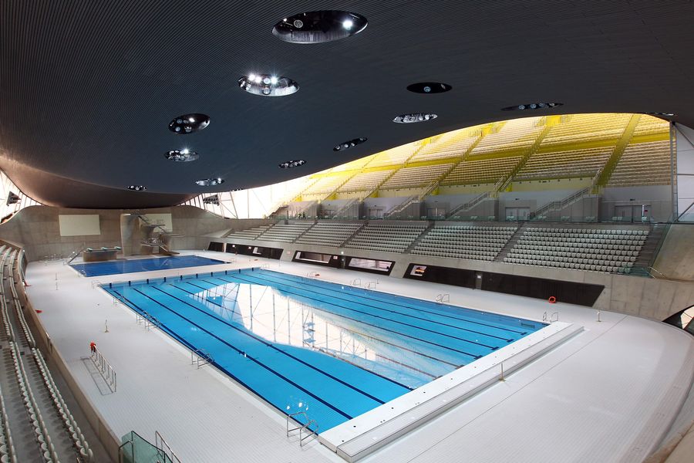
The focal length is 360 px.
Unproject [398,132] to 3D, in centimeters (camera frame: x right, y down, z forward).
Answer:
(176, -340, 1234)

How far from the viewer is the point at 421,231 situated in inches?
794

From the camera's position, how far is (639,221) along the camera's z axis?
44.2 ft

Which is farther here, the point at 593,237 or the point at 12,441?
the point at 593,237

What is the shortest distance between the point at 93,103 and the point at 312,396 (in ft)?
22.9

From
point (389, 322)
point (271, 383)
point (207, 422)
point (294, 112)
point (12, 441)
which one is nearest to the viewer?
point (12, 441)

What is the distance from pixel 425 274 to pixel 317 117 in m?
9.84

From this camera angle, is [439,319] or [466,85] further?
[439,319]

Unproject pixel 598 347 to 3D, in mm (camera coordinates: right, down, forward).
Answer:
(5684, 2620, 8125)

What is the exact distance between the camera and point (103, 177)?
15.1 meters

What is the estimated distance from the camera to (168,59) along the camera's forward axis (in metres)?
5.57

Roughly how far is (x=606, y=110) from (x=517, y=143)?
15.8 m

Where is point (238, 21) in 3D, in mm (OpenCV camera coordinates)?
(-1392, -2700, 4625)

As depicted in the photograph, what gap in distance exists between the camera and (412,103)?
898cm

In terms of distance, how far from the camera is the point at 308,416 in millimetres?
5797

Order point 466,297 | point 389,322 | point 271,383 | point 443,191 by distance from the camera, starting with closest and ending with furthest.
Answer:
point 271,383 < point 389,322 < point 466,297 < point 443,191

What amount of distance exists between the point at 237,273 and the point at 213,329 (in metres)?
9.96

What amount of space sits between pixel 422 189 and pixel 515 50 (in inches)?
731

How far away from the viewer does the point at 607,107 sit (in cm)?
924

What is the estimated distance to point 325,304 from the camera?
1327cm

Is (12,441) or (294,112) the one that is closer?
(12,441)

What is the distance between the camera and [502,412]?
5434 millimetres

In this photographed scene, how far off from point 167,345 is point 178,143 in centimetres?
584
